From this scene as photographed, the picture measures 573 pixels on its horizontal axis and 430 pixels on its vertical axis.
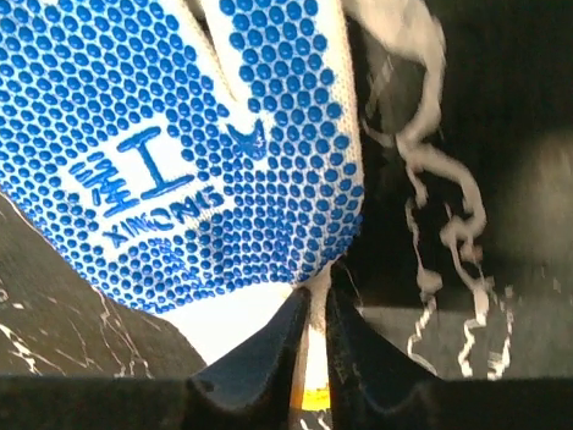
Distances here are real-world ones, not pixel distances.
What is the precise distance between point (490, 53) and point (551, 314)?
73 millimetres

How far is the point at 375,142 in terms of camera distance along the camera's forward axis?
0.114 metres

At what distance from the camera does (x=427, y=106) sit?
0.342 feet

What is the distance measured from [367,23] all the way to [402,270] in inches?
2.62

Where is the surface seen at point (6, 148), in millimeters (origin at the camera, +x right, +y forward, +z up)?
(-74, 134, 18)

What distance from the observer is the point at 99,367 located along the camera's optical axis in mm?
237

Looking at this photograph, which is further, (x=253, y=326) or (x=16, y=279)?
(x=16, y=279)

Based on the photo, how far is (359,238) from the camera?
132 mm

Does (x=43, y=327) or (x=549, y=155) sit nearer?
(x=549, y=155)

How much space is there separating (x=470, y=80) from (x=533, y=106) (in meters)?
0.014

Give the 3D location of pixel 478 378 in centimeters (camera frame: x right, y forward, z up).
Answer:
(6.2, 14.7, -5.2)

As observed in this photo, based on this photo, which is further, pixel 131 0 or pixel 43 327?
pixel 43 327

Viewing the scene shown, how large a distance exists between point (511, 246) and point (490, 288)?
16 mm

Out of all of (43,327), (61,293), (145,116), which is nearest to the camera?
(145,116)

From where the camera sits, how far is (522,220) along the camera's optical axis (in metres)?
0.110

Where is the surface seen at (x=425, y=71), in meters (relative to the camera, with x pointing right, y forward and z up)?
(0.029, 0.100, 0.030)

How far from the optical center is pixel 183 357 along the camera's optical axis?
7.98 inches

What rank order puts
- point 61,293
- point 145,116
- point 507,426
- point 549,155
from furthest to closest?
point 61,293 → point 145,116 → point 549,155 → point 507,426

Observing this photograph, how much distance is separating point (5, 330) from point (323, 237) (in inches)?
7.96

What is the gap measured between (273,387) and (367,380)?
15 millimetres

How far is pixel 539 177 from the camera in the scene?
4.06 inches

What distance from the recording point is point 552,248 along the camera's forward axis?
112 mm

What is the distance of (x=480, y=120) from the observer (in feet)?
0.332
